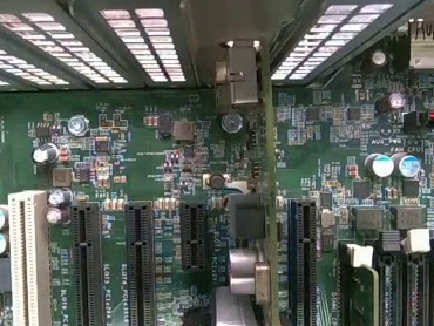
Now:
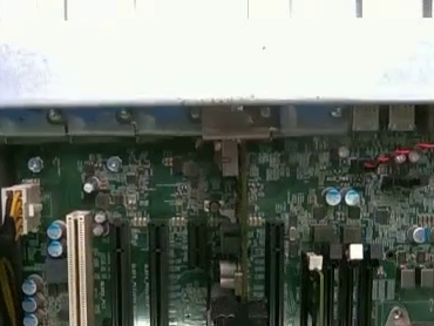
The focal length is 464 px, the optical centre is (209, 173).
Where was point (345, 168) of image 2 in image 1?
[396, 126]
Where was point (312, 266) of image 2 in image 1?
[358, 262]
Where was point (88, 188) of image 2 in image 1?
[40, 156]
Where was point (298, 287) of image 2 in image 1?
[335, 293]
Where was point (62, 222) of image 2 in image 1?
[6, 206]
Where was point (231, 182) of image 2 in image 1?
[240, 147]
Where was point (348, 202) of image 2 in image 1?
[404, 172]
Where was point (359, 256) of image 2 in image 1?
[424, 246]
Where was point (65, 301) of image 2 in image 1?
[11, 317]
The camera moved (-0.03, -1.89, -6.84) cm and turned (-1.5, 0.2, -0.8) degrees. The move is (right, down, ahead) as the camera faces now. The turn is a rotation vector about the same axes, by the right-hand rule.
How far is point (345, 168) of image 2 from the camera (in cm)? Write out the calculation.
In image 1: (396, 126)
Lens distortion: small
With the camera's turn undone = (396, 126) rotated by (1.5, -0.2, 0.8) degrees = (395, 116)
Disparity in y = 116 - 168 = -52 px
Pixels from centre = 116 - 173 = -57 px
Depth = (focal length * move down - pixels from centre * move ahead) / disparity = (464 * (-1.89) - (-57) * (-6.84)) / (-52) = (-876.96 - 389.88) / (-52) = -1266.84 / (-52) = 24.4 cm
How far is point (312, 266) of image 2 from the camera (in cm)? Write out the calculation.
In image 1: (358, 262)
Lens distortion: small
With the camera's turn undone = (358, 262) rotated by (1.5, -0.2, 0.8) degrees = (354, 251)
Disparity in x = 354 - 312 = 42 px
Pixels from centre = 354 - 209 = 145 px
Depth = (focal length * move right - pixels from centre * move ahead) / disparity = (464 * (-0.03) - 145 * (-6.84)) / 42 = (-13.92 - (-991.8)) / 42 = 977.88 / 42 = 23.3 cm
